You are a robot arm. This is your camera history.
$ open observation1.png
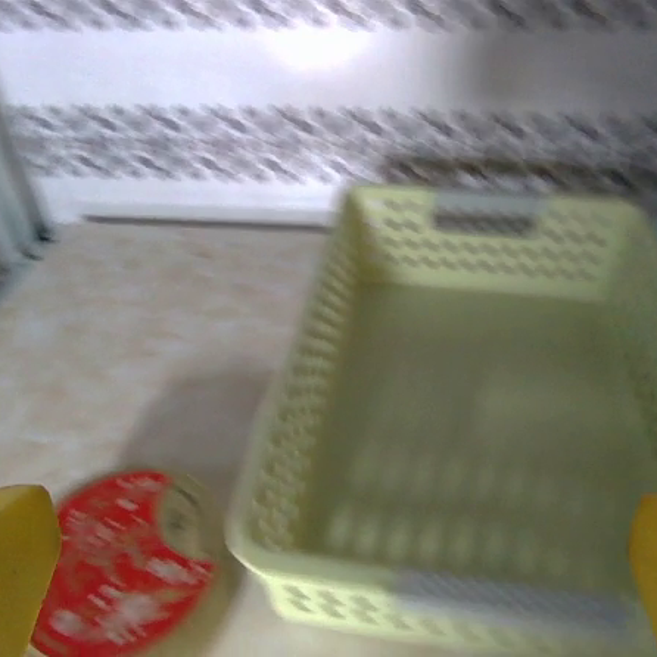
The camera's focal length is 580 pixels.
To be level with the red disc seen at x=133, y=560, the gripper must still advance 11 centimeters.
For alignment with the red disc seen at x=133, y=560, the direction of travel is left.
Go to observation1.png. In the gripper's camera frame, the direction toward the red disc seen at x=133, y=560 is down.
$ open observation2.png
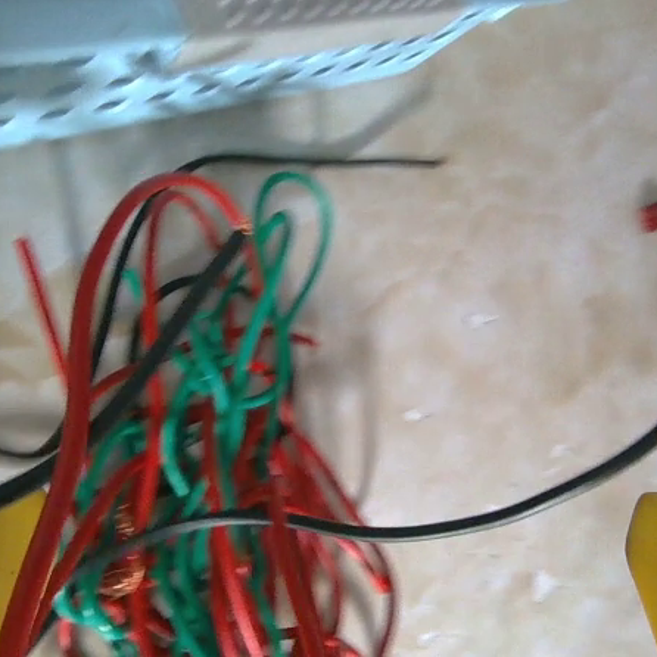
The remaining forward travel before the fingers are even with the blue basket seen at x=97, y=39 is 4 centimeters.
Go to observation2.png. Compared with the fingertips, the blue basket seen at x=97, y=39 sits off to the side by 4 centimeters to the left.
